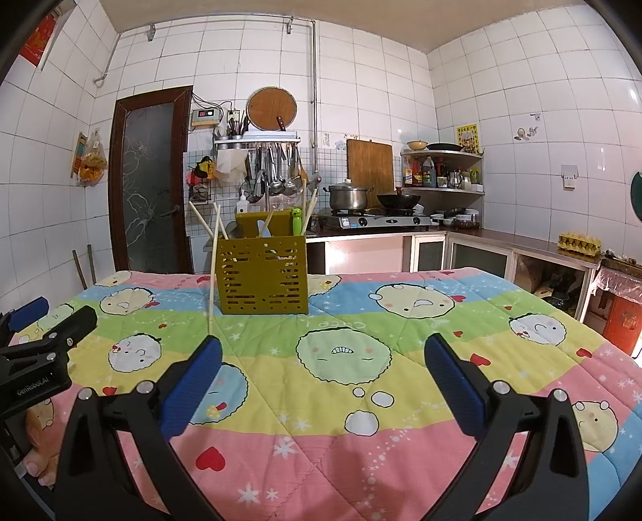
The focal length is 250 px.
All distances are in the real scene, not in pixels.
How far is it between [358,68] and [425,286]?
2142 millimetres

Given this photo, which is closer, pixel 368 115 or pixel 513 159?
pixel 513 159

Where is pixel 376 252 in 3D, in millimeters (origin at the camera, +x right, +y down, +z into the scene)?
(333, -67, 1470)

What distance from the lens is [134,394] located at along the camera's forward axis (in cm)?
5.5

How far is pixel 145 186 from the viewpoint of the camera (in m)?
1.358

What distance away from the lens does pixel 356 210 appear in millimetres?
1494

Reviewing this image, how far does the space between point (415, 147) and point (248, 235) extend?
76.48 inches

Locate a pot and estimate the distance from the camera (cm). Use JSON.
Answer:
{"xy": [347, 196], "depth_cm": 147.2}

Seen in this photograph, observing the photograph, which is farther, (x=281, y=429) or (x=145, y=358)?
(x=145, y=358)

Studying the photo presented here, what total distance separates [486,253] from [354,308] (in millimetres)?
1303

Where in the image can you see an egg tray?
(580, 243)

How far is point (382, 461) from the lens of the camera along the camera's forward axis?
136mm

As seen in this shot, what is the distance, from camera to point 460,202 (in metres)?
1.958

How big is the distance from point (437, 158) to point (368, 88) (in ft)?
2.855

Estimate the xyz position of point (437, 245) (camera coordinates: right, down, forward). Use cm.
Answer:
(79.6, -12.0, 157.7)

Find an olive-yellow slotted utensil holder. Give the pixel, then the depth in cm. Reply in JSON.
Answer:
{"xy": [263, 275], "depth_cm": 38.7}

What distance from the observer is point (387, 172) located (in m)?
1.939

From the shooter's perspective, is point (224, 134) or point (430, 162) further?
point (430, 162)

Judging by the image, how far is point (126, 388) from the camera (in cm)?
18.7

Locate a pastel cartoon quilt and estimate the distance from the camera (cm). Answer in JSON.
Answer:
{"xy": [401, 321], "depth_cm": 35.1}

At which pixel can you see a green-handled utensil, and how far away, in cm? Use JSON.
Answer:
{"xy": [297, 221], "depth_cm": 43.0}

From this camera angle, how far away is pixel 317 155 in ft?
5.462
